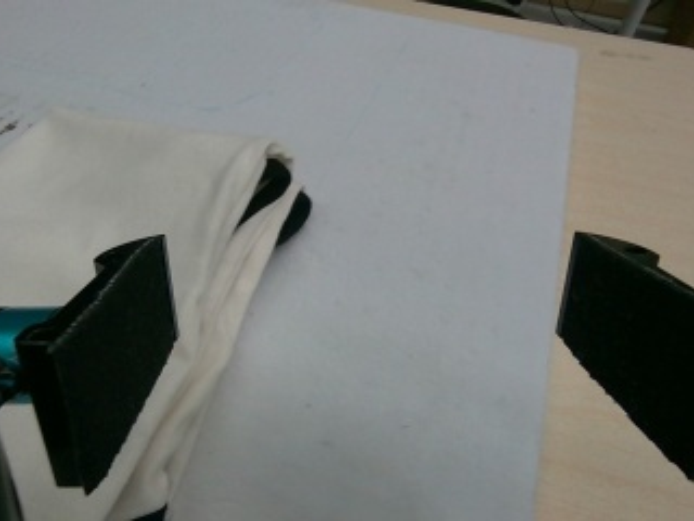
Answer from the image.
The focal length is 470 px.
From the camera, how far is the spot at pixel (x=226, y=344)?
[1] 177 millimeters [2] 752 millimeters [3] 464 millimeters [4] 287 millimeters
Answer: 1
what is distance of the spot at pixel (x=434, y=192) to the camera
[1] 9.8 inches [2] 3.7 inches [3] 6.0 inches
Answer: 1
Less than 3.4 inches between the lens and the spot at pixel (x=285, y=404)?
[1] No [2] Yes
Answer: 1
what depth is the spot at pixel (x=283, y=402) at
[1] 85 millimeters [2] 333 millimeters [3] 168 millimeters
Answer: 3
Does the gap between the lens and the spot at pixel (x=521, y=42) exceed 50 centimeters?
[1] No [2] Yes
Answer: 1
